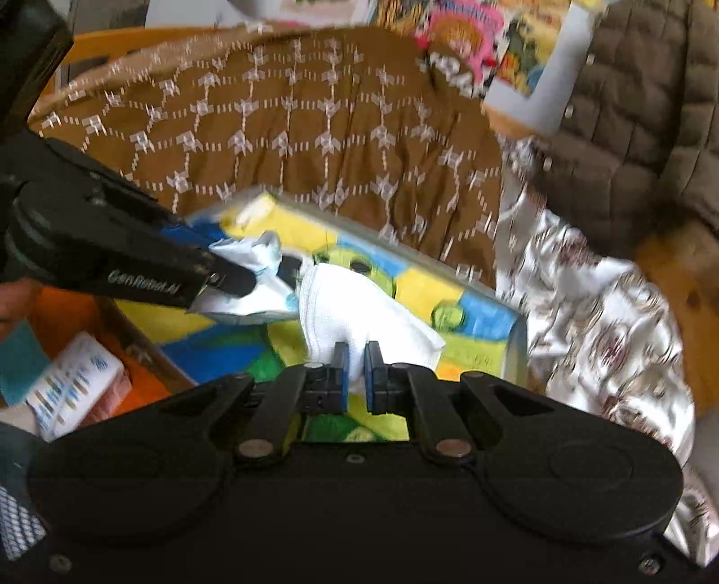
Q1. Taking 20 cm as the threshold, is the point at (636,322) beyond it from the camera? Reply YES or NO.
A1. YES.

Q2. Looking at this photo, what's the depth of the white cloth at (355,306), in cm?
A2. 15.1 cm.

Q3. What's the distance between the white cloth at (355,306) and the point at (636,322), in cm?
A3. 37.6 cm.

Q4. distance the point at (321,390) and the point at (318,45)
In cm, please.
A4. 70.6 cm.

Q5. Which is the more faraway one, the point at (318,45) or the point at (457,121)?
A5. The point at (318,45).

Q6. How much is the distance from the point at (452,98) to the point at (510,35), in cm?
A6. 48.0 cm.

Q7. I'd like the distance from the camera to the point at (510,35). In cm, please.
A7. 68.0 cm.

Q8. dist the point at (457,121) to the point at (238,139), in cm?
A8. 33.5 cm.

